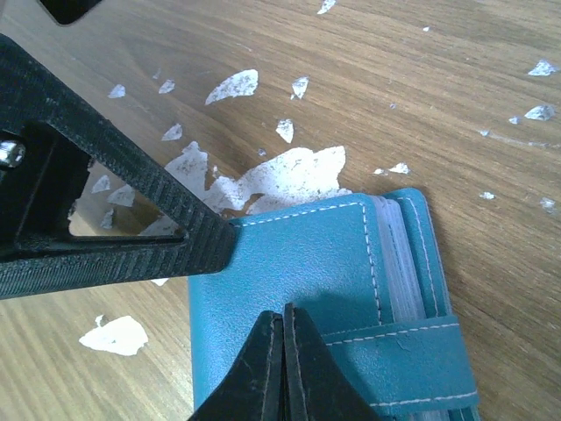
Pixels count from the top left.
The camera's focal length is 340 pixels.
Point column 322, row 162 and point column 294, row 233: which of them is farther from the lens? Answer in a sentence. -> Of point column 322, row 162 and point column 294, row 233, the more remote from the camera is point column 322, row 162.
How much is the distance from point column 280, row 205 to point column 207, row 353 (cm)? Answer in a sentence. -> The estimated distance from point column 207, row 353 to point column 280, row 205 is 5.7cm.
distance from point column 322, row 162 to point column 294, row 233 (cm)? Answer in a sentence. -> The Euclidean distance from point column 322, row 162 to point column 294, row 233 measures 3.6cm.
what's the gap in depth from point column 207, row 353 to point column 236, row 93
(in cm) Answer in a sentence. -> Point column 236, row 93 sits deeper in the scene than point column 207, row 353, by 4.6cm.
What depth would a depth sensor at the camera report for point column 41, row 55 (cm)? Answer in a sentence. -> The camera sees point column 41, row 55 at a depth of 22.0cm.
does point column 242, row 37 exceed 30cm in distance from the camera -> No
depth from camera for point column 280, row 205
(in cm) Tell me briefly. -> From the lens, point column 280, row 205 is about 13.0cm away.
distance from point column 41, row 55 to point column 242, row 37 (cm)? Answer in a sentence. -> Measured point to point, point column 41, row 55 and point column 242, row 37 are 15.2cm apart.
